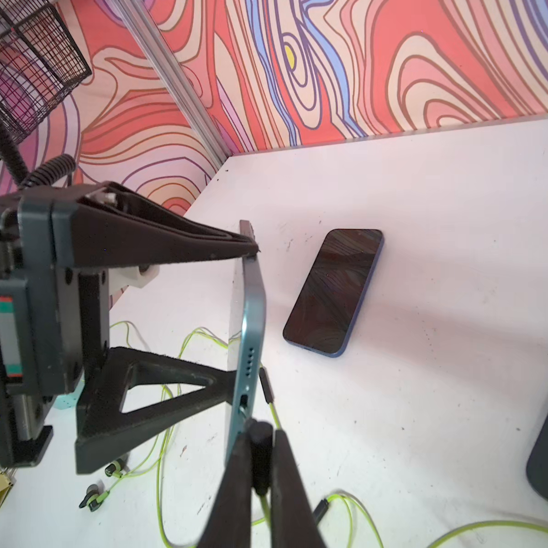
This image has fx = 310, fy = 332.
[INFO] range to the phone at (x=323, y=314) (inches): 12.8
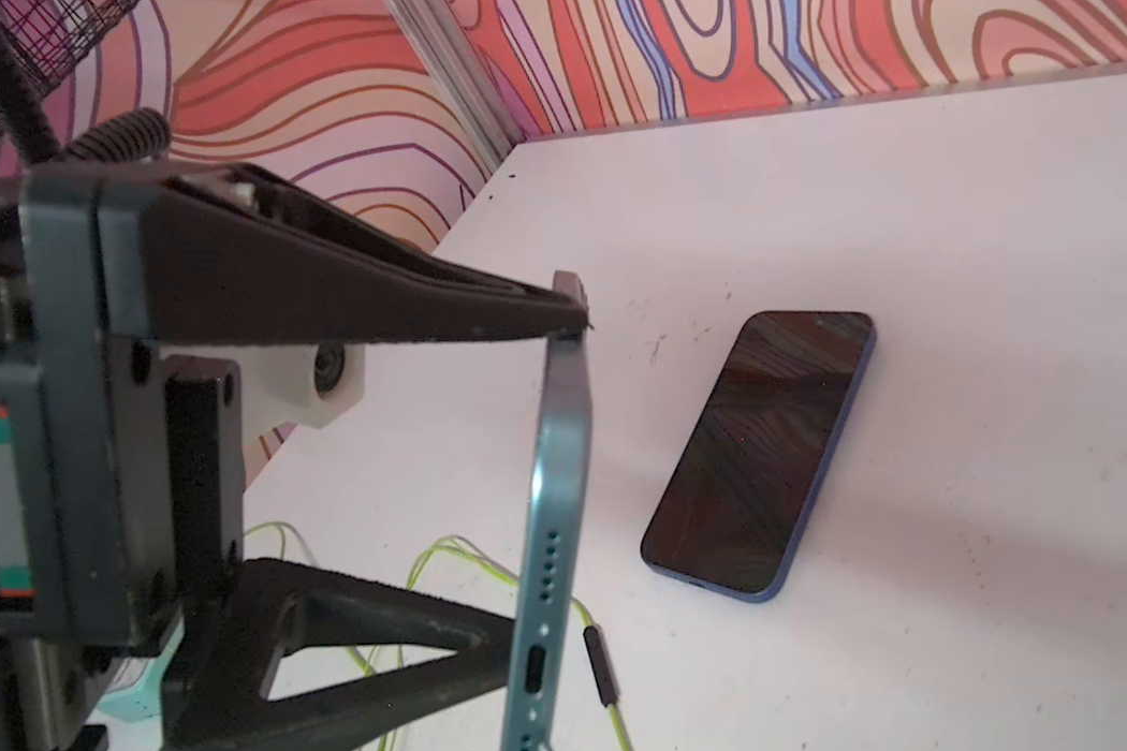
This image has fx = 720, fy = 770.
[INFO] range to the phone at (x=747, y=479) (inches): 13.3
